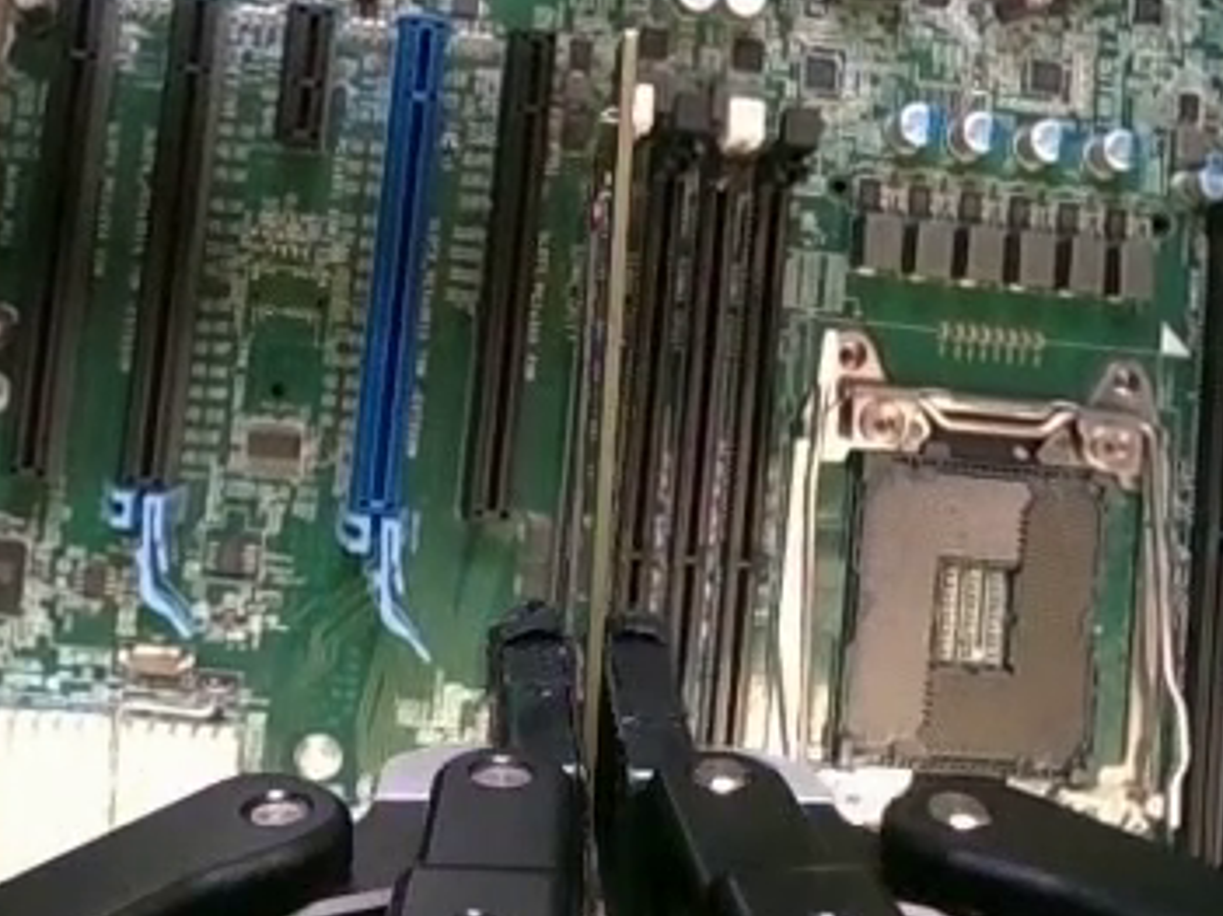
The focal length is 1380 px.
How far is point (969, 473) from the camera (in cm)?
26.2
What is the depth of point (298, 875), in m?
0.10
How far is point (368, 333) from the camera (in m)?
0.24
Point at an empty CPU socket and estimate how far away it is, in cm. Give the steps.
Position in the image: (976, 599)
Edges: (856, 608), (1090, 623)
Span in the image = √((1090 − 856)² + (623 − 608)²) = 234 px
Real span ≈ 4.6 cm
Distance = focal length × real span / span in the image = 1380 × 4.6 / 234 = 27.1 cm
